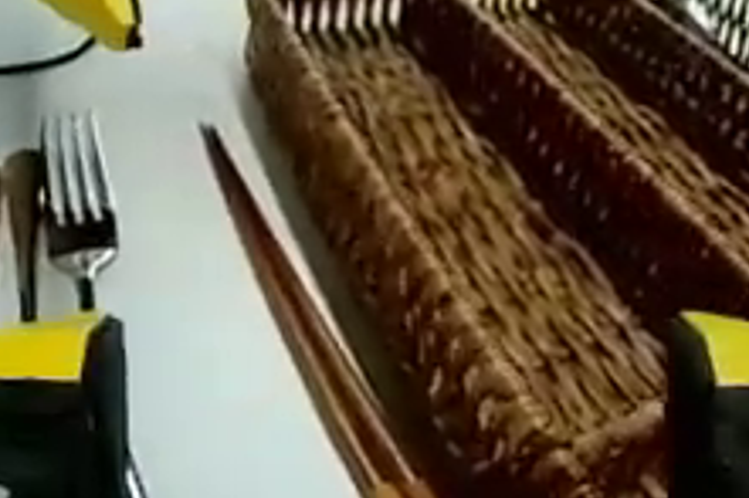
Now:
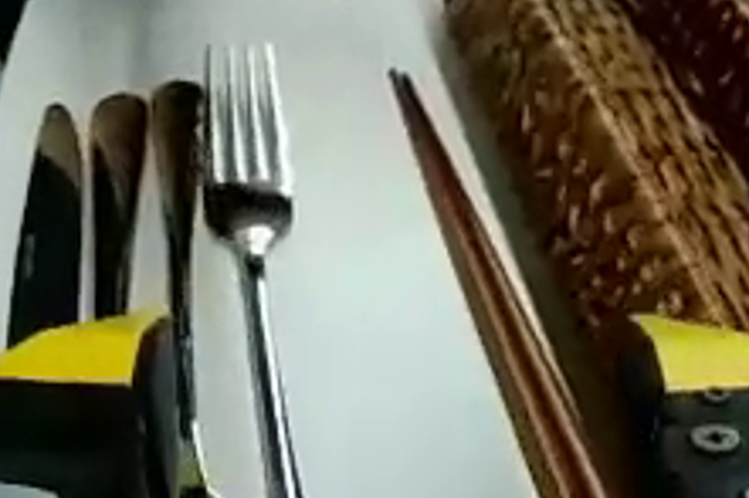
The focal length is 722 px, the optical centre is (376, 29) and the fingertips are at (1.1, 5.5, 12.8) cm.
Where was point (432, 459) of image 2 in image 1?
[249, 426]
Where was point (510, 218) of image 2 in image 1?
[302, 231]
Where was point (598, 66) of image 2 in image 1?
[381, 100]
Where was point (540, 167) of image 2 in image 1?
[318, 184]
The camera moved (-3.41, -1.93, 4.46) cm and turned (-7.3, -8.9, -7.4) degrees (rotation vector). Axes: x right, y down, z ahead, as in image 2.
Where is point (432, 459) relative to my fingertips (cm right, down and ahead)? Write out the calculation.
In image 1: (249, 426)
Lens distortion: large, but it has little effect on this depth
With the camera's turn undone = (249, 426) rotated by (7.3, 8.9, 7.4) degrees = (326, 297)
Shift in y = 297 - 459 = -162 px
Pixels from centre = 297 - 29 = 268 px
Depth = (focal length * move down - pixels from centre * move ahead) / shift = (722 * (-1.93) - 268 * 4.46) / (-162) = (-1393.46 - 1195.28) / (-162) = -2588.74 / (-162) = 16.0 cm
Right of the camera: about 1.4 cm
Down from the camera: about 11.0 cm
From the fingertips = (right, down, depth) - fingertips = (1.4, 11.0, 16.0) - (1.1, 5.5, 12.8) = (0.3, 5.5, 3.2) cm
Is that point where the fingertips would close? no
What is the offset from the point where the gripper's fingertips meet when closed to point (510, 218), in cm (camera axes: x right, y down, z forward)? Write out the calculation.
In image 1: (302, 231)
Lens distortion: small
With the camera's turn undone = (302, 231) rotated by (7.3, 8.9, 7.4) degrees = (396, 130)
Shift in x = 396 - 510 = -114 px
Pixels from centre = 396 - 376 = 20 px
Depth = (focal length * move right - pixels from centre * move ahead) / shift = (722 * (-3.41) - 20 * 4.46) / (-114) = (-2462.02 - 89.2) / (-114) = -2551.22 / (-114) = 22.4 cm
Right of the camera: about 4.3 cm
Down from the camera: about 6.1 cm
From the fingertips = (right, down, depth) - fingertips = (4.3, 6.1, 22.4) - (1.1, 5.5, 12.8) = (3.2, 0.6, 9.6) cm
Is that point where the fingertips would close? no
